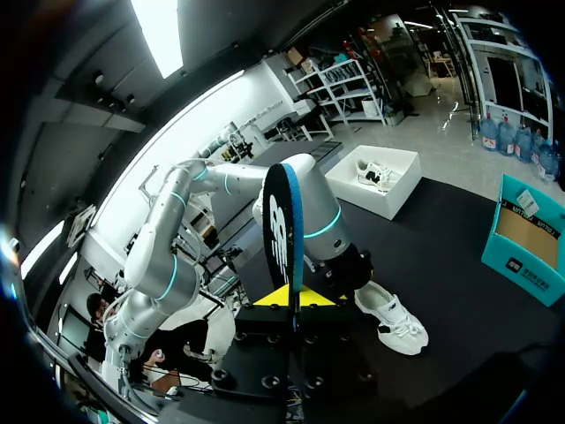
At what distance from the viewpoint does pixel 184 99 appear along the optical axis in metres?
3.215

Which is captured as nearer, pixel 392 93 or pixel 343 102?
pixel 392 93

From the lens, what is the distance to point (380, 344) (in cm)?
40.2

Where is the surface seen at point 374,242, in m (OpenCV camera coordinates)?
(0.307, 0.097, 0.665)

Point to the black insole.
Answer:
(284, 225)

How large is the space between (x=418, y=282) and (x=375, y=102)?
3.462 m

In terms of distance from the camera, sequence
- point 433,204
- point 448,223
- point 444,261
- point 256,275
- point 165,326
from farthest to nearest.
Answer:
1. point 165,326
2. point 256,275
3. point 433,204
4. point 448,223
5. point 444,261

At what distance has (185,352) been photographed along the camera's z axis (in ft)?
3.395

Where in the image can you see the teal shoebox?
[525, 239]

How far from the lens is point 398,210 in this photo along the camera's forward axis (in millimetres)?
692

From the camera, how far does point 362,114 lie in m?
3.482

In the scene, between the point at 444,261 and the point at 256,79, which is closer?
the point at 444,261

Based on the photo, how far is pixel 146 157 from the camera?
11.027 ft

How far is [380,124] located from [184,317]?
16.042 ft

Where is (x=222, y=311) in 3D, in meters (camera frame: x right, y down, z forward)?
(-0.858, 1.117, 1.885)

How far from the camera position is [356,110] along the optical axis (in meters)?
3.826

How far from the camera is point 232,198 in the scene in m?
1.884

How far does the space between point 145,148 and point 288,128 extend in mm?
3551

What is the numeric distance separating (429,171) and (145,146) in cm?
554.3
